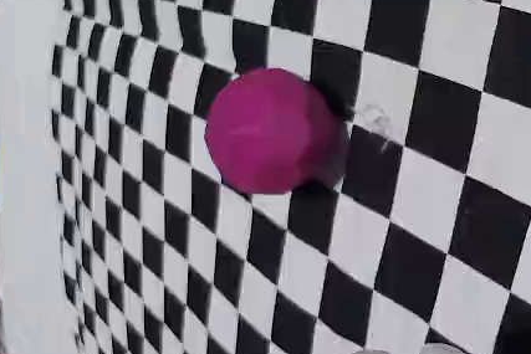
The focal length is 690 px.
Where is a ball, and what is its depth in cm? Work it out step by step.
Pixel: (274, 129)
Edges: (214, 162), (325, 100)
Span in the image = √((325 - 214)² + (162 - 100)²) = 127 px
Real span ≈ 3.3 cm
Depth = focal length · real span / span in the image = 690 · 3.3 / 127 = 17.9 cm
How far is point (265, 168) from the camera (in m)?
0.169
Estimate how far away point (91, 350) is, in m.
0.387
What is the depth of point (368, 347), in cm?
19.0
